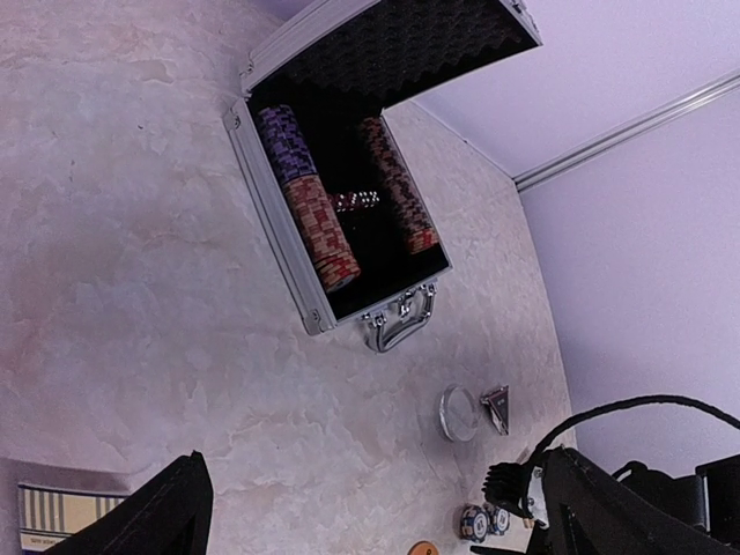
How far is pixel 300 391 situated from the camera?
295mm

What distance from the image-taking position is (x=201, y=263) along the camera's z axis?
270mm

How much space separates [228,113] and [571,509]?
352 millimetres

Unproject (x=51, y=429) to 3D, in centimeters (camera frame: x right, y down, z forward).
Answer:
(-17.3, 8.2, 16.3)

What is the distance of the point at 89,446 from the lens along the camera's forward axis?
0.175m

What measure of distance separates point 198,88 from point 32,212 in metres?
0.187

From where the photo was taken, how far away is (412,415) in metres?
0.374

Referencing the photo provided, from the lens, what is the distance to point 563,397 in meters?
0.686

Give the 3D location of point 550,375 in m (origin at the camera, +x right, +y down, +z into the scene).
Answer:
(0.321, 0.173, 0.672)

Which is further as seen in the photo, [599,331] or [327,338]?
[599,331]

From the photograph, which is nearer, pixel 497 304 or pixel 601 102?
pixel 497 304

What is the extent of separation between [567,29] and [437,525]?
701 mm

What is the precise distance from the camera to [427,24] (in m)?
0.289

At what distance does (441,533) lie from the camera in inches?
13.59

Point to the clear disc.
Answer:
[457,414]

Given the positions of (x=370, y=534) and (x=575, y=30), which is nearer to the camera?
(x=370, y=534)

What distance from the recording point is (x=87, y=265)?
0.208 m

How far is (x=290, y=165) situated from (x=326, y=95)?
0.113m
